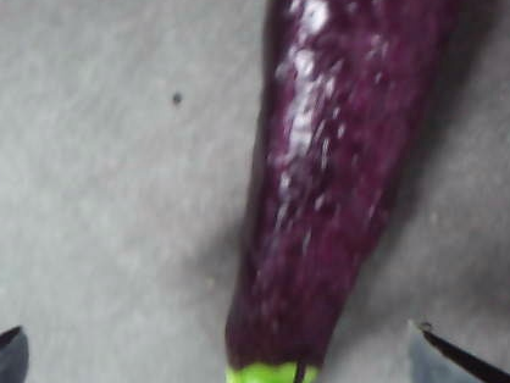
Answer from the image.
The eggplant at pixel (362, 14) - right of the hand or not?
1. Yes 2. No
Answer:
1
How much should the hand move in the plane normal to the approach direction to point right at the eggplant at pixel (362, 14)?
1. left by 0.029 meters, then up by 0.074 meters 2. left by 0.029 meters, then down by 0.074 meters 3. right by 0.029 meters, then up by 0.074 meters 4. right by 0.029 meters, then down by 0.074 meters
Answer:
3
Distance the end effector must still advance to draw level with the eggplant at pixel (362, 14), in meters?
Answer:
0.008 meters
